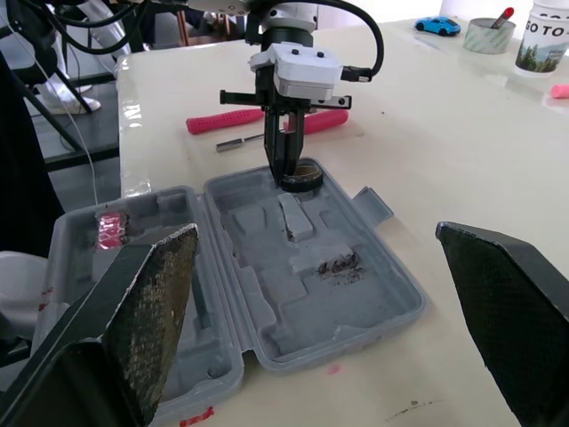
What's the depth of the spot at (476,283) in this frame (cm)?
about 8.2 cm

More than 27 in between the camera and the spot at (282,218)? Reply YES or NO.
NO

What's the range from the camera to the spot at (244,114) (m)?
about 0.452 m

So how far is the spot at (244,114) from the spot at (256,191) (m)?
about 0.159 m

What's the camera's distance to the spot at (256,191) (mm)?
about 339 mm

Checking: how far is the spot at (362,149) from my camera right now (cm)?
about 40.3 cm

